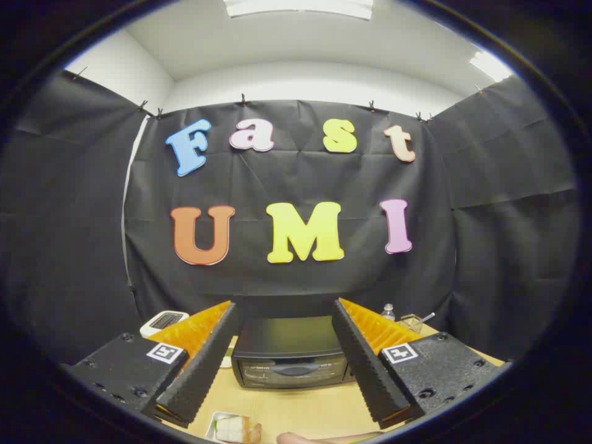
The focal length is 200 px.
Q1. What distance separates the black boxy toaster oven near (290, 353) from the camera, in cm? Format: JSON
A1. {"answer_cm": 37.4}

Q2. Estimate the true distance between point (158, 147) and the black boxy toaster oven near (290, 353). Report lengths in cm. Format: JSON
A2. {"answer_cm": 122.7}

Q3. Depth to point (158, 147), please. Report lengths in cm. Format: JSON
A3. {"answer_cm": 84.0}

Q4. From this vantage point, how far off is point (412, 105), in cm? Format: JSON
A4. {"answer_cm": 113.3}

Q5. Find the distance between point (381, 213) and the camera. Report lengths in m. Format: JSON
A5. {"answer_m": 0.940}

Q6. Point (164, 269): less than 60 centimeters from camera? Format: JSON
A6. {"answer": false}

